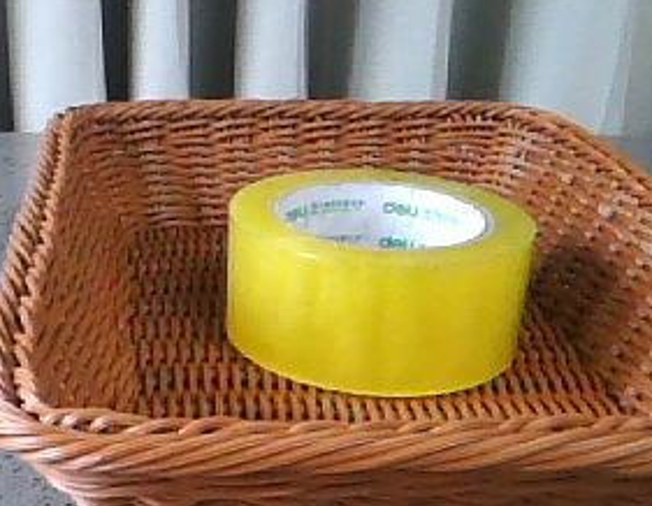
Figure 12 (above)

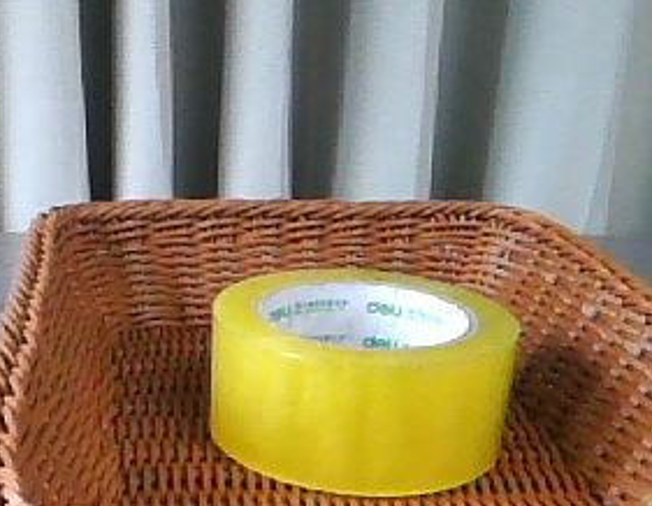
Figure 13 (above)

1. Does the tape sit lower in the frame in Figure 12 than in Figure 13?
no
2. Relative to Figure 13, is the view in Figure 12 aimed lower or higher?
lower
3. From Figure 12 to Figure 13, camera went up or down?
up
